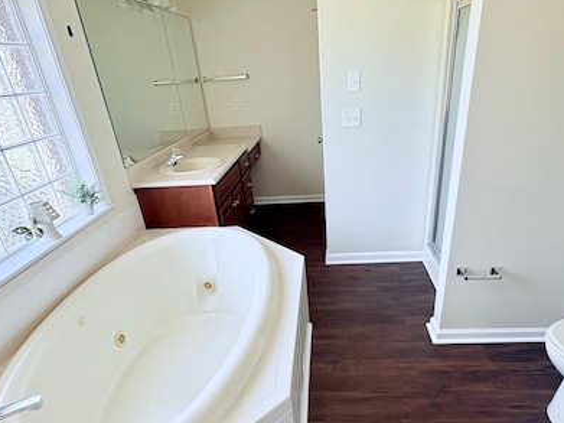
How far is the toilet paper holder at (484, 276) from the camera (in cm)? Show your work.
Edge pixels: (456, 274), (502, 273)
Real span ≈ 22.2 cm
Apparent span = sqrt((502 - 456)^2 + (274 - 273)^2) = 46 px
Focal length ≈ 380 px
Distance = focal length * real span / apparent span = 380 * 22.2 / 46 = 183.4 cm
